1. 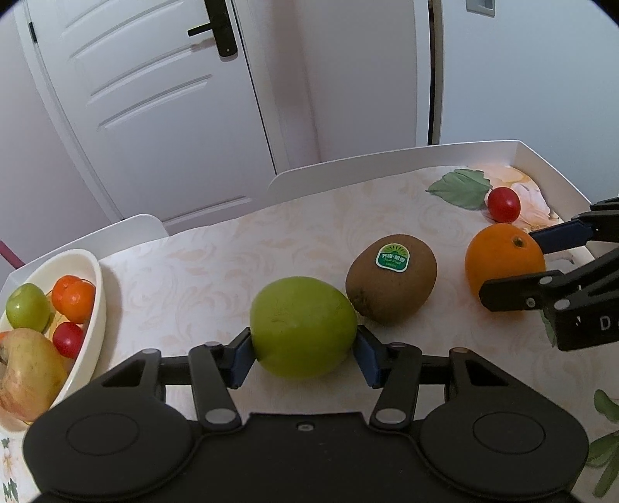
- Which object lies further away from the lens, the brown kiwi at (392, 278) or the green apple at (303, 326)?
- The brown kiwi.
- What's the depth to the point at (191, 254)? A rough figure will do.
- 24 cm.
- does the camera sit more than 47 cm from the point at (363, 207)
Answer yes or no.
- No.
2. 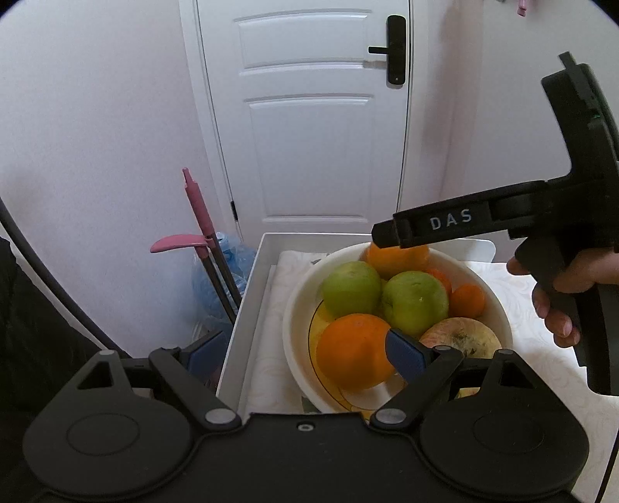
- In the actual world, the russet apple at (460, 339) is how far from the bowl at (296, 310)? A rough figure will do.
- 13 cm.
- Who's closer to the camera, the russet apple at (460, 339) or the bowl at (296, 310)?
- The russet apple.
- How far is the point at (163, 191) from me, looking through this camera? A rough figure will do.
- 83 cm.
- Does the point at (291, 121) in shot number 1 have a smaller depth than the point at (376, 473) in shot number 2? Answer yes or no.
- No.
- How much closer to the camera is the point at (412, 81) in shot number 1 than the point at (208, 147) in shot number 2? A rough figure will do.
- 84 cm.
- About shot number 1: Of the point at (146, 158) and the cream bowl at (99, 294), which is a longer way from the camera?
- The point at (146, 158).
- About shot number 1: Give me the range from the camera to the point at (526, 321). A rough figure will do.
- 15 cm.
